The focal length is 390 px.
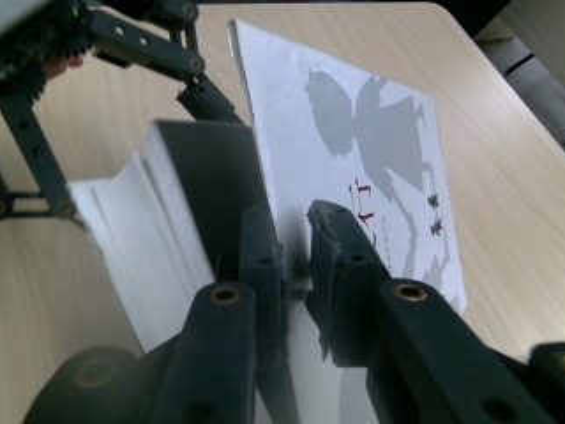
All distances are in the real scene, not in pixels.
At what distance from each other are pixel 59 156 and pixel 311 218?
0.794 ft

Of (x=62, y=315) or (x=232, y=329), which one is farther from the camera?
(x=62, y=315)

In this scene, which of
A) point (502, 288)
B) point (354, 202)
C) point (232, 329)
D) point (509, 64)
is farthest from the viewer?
point (509, 64)

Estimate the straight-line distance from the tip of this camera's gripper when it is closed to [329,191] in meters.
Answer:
0.02

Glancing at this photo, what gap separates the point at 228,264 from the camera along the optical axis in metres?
0.09

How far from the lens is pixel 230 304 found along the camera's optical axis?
6.6cm

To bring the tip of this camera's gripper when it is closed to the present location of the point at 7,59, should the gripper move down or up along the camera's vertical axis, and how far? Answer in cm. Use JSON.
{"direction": "up", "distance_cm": 6.0}

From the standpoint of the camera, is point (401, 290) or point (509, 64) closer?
point (401, 290)

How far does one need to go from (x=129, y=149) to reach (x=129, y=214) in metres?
0.17

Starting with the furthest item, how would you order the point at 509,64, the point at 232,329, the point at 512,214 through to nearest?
the point at 509,64, the point at 512,214, the point at 232,329

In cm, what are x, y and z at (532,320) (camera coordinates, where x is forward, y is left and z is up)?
(32.3, -20.2, -8.8)

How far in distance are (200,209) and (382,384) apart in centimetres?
8.3

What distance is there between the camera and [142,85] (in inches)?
12.63

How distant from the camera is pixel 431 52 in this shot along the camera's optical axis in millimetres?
471

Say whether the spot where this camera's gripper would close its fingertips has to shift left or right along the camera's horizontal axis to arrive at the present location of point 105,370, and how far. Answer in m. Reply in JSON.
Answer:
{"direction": "left", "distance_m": 0.027}

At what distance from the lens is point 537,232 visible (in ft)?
1.23

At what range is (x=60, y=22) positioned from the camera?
13.5 cm

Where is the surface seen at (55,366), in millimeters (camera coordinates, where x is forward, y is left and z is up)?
(209, 129, -88)

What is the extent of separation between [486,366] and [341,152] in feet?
0.31

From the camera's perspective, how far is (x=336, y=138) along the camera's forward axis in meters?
0.13

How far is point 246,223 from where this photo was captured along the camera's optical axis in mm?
95

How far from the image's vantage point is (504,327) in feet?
1.02

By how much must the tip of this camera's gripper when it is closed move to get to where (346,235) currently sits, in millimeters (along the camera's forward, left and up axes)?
(-26, -12, 1)

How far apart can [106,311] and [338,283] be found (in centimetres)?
20.0

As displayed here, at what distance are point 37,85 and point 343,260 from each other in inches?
5.29

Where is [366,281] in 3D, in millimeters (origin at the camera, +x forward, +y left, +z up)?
(77, -16, -14)

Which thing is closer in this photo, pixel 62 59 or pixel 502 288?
pixel 62 59
